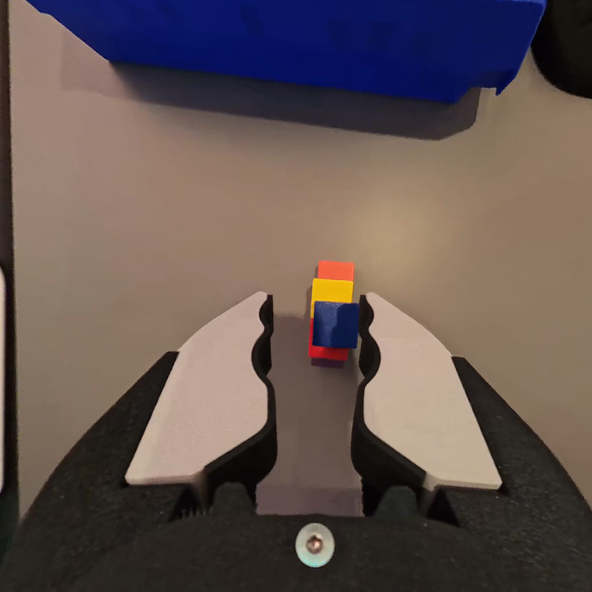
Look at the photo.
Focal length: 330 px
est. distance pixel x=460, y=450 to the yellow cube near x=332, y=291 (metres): 0.144
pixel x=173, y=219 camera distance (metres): 0.268
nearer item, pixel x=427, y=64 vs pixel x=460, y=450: pixel x=460, y=450
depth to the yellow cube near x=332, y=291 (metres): 0.203
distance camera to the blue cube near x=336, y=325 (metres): 0.177
